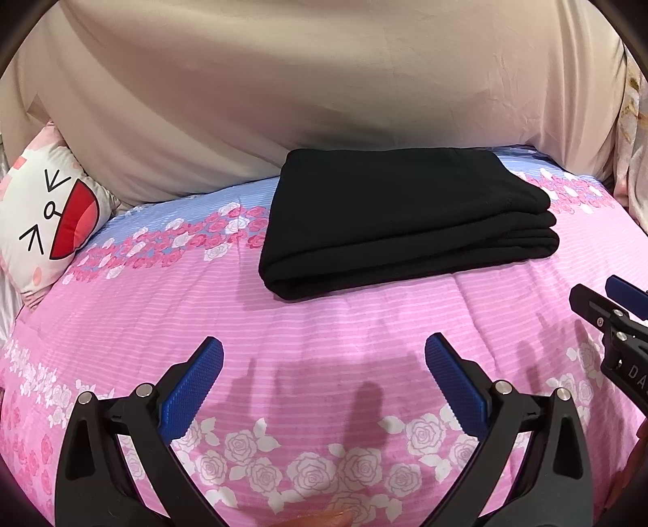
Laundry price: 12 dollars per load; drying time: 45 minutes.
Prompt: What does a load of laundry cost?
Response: A load of laundry costs 12 dollars.

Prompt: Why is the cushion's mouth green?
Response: It's red, not green.

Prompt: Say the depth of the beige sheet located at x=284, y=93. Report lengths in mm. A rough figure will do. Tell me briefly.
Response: Estimated at 259 mm.

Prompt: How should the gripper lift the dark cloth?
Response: Grip all its layers together firmly and lift slowly so it doesn't come undone.

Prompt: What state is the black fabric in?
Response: Folded in layers

